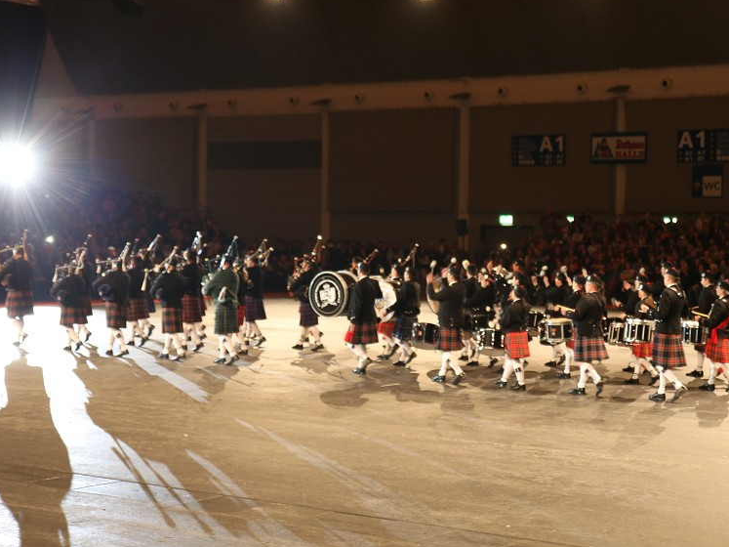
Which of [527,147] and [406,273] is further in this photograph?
[527,147]

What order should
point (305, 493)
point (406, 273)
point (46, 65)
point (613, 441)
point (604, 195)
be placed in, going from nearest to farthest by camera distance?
point (305, 493) → point (613, 441) → point (406, 273) → point (604, 195) → point (46, 65)

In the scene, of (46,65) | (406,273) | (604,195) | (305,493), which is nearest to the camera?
(305,493)

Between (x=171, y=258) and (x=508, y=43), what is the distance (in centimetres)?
1828

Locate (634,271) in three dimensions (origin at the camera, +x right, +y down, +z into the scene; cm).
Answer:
(642, -6, 2540)

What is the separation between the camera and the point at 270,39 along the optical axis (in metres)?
35.3

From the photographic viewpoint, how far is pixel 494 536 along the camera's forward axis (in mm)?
7324

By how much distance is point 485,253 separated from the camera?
3364 centimetres

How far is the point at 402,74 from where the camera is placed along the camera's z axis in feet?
115

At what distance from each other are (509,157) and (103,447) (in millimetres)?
25223

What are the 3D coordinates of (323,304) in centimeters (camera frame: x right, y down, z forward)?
(-65, 49, 1723)

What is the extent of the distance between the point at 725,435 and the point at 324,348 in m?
8.70

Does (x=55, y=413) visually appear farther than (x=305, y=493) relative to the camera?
Yes

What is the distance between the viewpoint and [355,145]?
36.4 m

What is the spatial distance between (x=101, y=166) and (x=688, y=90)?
21.0 meters

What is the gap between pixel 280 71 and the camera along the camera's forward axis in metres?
36.3

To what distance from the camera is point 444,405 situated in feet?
42.5

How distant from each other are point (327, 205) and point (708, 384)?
24008 mm

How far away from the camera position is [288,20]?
3430 centimetres

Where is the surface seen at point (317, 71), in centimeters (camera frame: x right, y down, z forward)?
(-155, -668, 3599)

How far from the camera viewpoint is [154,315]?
24.2m

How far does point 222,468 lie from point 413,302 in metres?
7.24

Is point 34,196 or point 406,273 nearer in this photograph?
point 406,273
